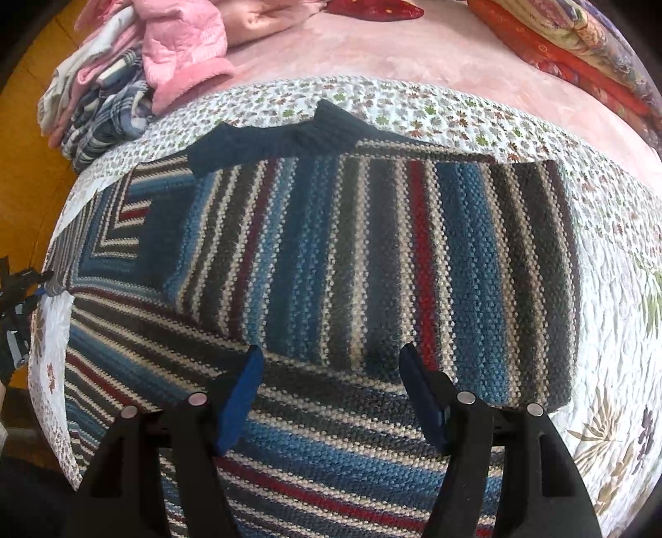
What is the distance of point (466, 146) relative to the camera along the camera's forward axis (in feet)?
0.614

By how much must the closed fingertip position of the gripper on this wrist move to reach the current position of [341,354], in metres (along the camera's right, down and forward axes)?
(0.004, 0.003, 0.006)

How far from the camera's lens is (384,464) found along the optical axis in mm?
124

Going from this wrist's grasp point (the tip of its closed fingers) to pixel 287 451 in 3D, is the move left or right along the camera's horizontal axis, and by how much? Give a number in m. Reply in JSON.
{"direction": "left", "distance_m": 0.029}

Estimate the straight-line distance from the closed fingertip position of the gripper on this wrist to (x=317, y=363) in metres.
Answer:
0.016

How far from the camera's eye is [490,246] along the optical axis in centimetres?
13.5

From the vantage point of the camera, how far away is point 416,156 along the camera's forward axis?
17.4 centimetres

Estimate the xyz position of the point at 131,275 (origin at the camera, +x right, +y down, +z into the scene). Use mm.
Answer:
(-206, -7, 203)

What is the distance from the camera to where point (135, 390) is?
0.162 m

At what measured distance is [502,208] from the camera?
13.5 cm

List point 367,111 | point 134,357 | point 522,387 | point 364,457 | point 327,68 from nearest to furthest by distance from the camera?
point 522,387, point 364,457, point 134,357, point 367,111, point 327,68

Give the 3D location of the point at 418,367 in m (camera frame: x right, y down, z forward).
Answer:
(0.035, 0.034, 0.094)

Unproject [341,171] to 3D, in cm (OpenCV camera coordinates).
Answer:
(0.8, -8.0, 17.2)

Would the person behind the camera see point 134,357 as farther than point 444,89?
No

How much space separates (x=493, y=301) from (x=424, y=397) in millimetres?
84

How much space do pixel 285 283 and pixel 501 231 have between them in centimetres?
14.3

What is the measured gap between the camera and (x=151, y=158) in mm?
269

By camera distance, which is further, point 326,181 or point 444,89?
point 444,89

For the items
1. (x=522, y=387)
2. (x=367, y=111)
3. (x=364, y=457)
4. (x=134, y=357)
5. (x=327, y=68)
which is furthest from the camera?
(x=327, y=68)

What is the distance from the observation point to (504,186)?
0.448 ft

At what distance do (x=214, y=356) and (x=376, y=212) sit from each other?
14.7cm

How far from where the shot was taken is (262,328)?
14.9cm

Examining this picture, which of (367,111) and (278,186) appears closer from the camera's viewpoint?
(278,186)

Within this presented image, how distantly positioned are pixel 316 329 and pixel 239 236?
8.8cm

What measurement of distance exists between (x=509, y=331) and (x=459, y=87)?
0.959 ft

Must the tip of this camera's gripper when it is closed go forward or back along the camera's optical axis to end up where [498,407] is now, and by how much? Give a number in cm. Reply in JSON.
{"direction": "back", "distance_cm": 1.9}

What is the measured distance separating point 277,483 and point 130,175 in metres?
0.393
